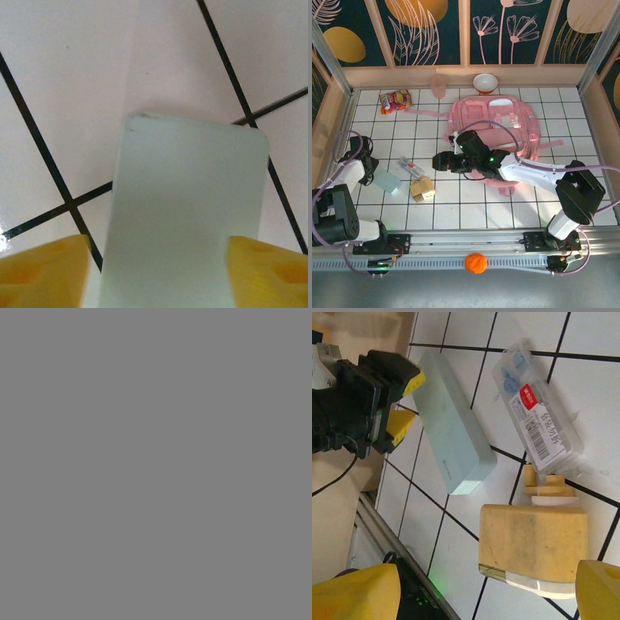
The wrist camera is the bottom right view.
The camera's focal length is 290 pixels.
On which side, left or right, of the fingers is the pale teal block at pixel (453, 433)?
Left, that's it.

Need depth of the translucent pencil case at pixel (538, 411) from the camera. A rough figure will do.
25 centimetres or so.

How far is the tan-yellow blocks at pixel (535, 544) from the end of the gripper fingers? A rough figure will do.
About 12 centimetres.

Advance the TCP 11 centimetres along its approach direction: would it remain short of the pale teal block at pixel (453, 433)? True or false?
true

You're trying to reach the translucent pencil case at pixel (538, 411). Move left or right?
For the translucent pencil case at pixel (538, 411), it's right.

